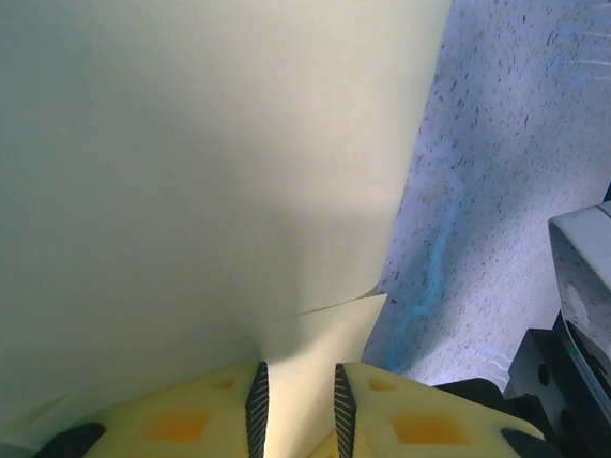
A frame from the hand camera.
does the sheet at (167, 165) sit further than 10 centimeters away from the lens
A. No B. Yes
A
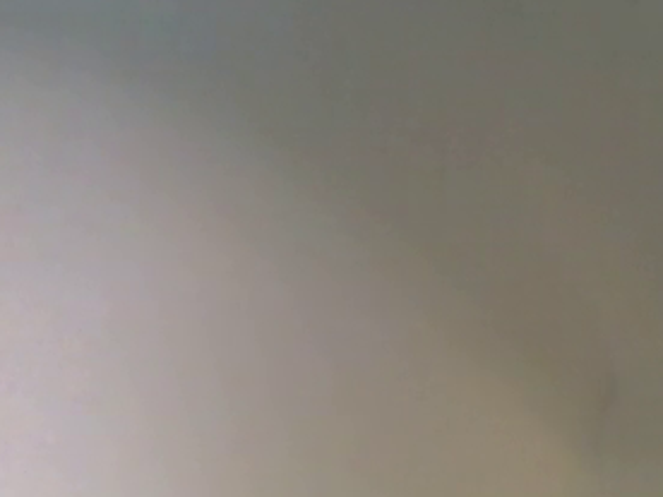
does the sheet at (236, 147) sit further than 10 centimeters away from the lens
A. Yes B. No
A
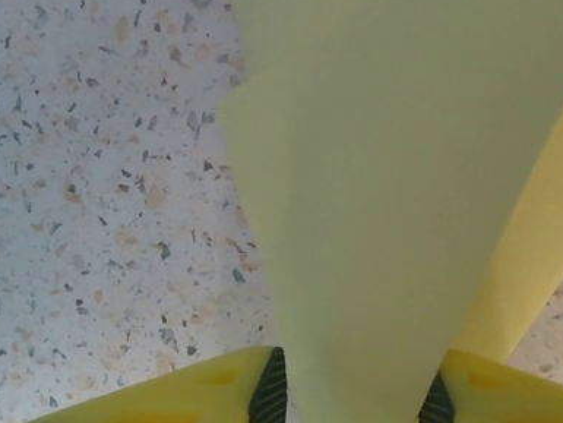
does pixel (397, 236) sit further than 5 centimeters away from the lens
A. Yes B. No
A
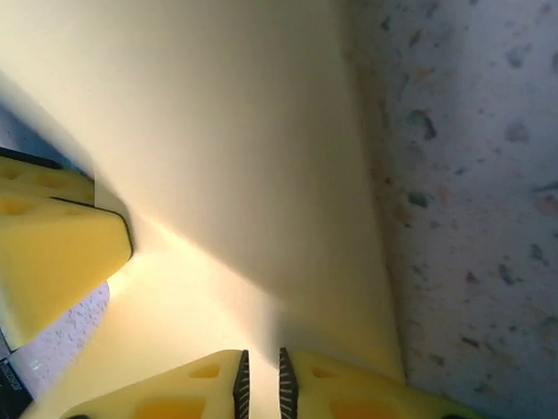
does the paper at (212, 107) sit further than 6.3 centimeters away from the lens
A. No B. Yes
B
